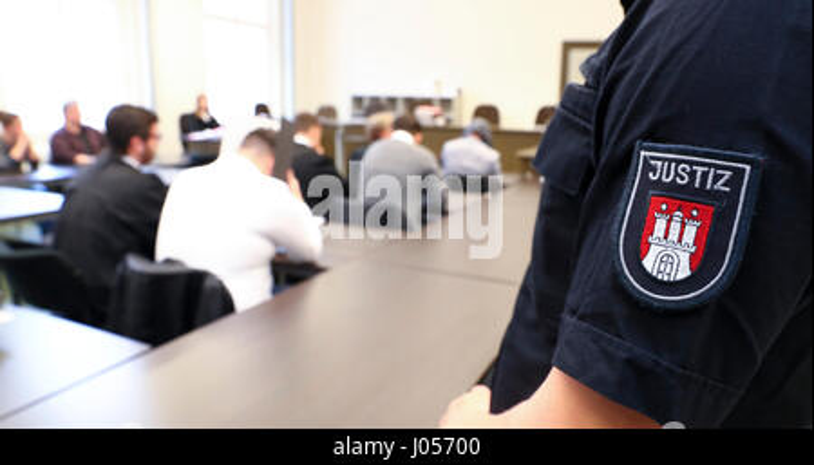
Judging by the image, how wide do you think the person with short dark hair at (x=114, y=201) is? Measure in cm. 43.5
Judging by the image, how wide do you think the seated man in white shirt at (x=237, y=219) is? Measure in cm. 55.4
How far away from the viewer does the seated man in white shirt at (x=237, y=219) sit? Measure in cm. 261.0
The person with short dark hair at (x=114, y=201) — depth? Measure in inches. 116.2
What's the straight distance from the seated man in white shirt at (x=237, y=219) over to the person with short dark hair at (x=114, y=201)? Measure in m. 0.716
